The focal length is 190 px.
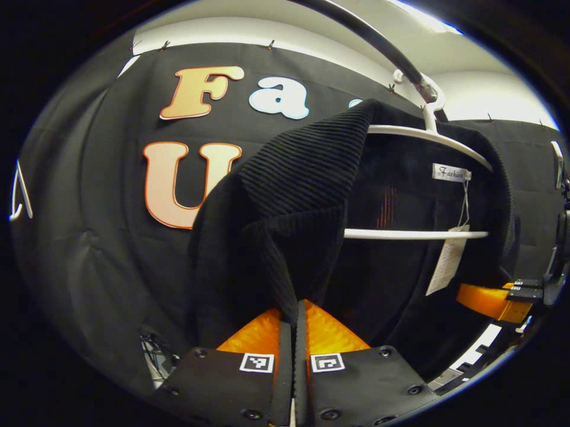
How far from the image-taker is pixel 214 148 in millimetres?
609

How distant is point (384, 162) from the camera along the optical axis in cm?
13.5

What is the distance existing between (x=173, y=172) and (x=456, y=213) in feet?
2.435

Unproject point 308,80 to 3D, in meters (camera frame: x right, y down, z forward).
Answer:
(0.101, -0.719, 0.686)

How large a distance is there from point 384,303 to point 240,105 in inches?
31.49

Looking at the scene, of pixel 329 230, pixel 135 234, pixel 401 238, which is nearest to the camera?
pixel 329 230

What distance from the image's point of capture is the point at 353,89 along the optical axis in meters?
0.755

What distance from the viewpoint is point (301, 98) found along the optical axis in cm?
69.0

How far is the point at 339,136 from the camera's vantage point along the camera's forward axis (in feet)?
0.341

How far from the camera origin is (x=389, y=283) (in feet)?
0.493

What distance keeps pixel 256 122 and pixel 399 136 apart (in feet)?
2.127

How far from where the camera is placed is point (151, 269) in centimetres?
59.3

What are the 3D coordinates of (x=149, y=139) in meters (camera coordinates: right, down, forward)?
(-0.519, -0.319, 0.534)

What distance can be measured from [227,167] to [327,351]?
0.661 metres

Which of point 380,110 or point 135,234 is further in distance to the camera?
point 135,234

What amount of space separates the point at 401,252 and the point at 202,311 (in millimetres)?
180

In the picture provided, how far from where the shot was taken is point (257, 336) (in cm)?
8.4

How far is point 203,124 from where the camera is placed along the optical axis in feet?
1.931

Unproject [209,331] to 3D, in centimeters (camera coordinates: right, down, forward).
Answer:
(-6.3, 10.8, 11.8)

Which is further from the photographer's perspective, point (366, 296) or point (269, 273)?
point (366, 296)

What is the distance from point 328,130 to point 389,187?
7.6 centimetres

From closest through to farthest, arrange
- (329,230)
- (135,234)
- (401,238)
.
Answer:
1. (329,230)
2. (401,238)
3. (135,234)
